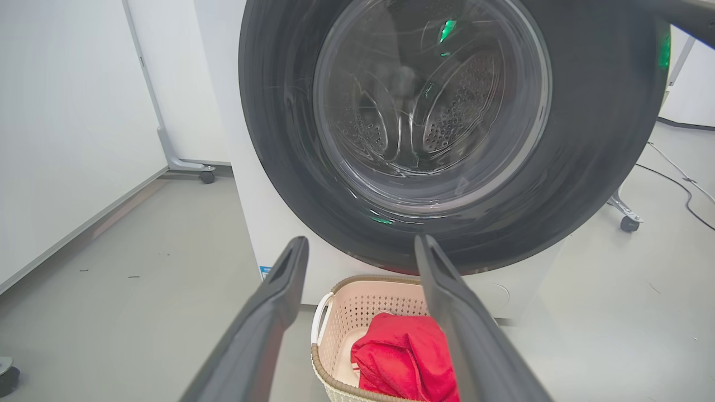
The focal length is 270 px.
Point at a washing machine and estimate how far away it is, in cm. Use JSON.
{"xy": [440, 118], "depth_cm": 39.3}
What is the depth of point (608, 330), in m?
0.557
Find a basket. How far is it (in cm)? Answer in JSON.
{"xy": [366, 295], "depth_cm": 50.5}
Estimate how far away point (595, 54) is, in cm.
26.8
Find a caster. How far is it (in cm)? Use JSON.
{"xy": [629, 225], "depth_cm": 86.8}
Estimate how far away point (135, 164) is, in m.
0.852
